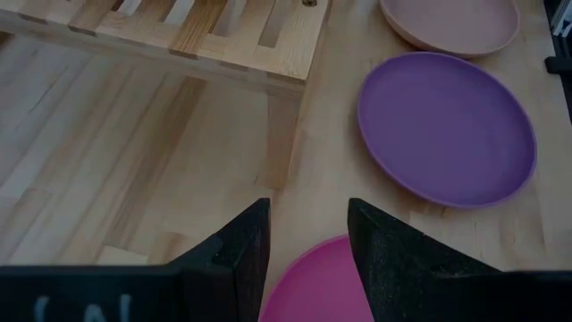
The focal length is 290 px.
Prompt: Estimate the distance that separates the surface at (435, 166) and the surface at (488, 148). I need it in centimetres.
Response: roughly 7.3 cm

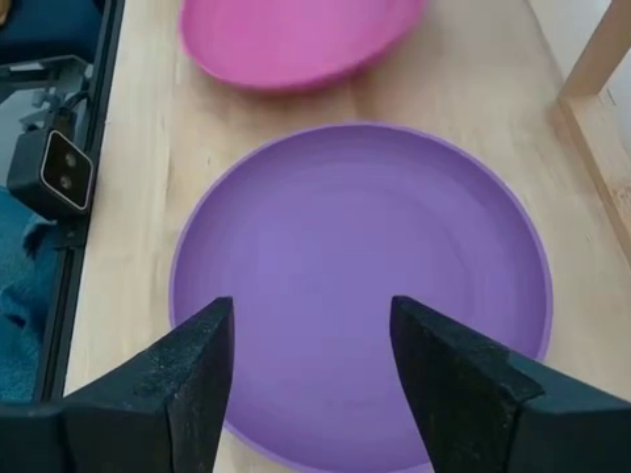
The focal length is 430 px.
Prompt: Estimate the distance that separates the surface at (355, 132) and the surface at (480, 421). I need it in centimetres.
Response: roughly 22.1 cm

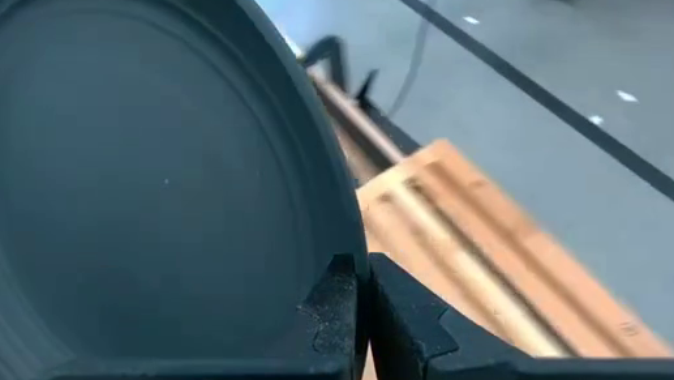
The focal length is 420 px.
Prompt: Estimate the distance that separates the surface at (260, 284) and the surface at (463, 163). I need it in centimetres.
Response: roughly 28.1 cm

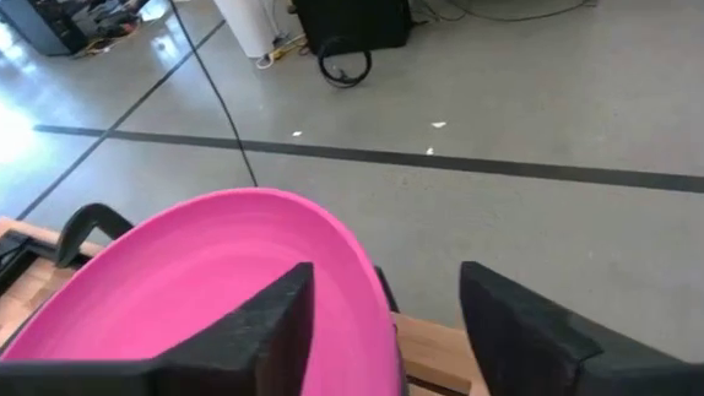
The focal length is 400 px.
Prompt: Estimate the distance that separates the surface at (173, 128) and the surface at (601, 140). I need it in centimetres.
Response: roughly 220.2 cm

